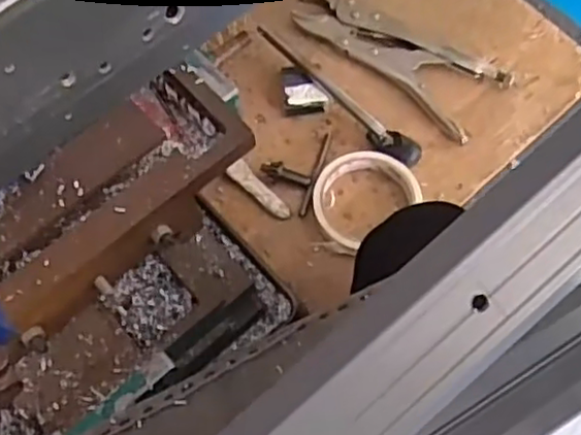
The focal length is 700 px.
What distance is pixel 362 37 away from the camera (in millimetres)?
662

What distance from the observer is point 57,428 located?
472 mm

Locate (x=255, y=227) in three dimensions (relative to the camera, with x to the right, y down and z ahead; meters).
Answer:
(-0.030, 0.009, 0.611)

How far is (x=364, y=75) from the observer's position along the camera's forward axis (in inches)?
25.92

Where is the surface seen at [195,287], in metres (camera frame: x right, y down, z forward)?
(-0.068, 0.050, 0.506)

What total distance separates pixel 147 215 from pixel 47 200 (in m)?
0.068

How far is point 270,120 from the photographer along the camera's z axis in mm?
655

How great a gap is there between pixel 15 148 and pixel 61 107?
3.0 cm

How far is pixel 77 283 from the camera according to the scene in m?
0.462

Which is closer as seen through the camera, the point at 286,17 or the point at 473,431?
the point at 473,431

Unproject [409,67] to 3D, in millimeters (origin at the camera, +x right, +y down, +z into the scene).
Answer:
(109, -138, 645)

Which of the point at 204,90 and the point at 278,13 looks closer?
the point at 204,90

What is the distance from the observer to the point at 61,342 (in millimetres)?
491

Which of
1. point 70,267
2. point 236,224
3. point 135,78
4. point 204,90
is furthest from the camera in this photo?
point 236,224

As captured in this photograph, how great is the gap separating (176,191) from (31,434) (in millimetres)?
193

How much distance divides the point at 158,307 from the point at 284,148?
0.202 m

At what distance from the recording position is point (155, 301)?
20.35 inches

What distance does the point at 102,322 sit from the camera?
49.6cm

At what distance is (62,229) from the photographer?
1.553 ft

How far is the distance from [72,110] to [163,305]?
0.196m

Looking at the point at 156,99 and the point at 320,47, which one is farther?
the point at 320,47

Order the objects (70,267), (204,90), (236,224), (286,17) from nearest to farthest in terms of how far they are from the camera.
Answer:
(70,267), (204,90), (236,224), (286,17)

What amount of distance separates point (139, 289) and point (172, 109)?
134mm
